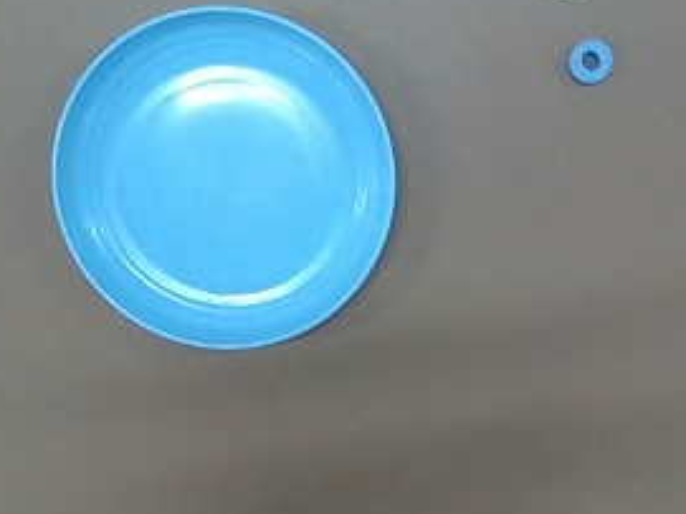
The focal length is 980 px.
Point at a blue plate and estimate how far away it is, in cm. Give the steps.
Location: (224, 181)
Opposite edges: (101, 55), (348, 302)
Apparent span = sqrt((348 - 101)^2 + (302 - 55)^2) = 349 px
Actual span: about 20.0 cm
Depth = focal length * actual span / apparent span = 980 * 20.0 / 349 = 56.2 cm
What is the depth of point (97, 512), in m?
0.630
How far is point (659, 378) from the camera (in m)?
0.617
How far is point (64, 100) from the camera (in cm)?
57.9
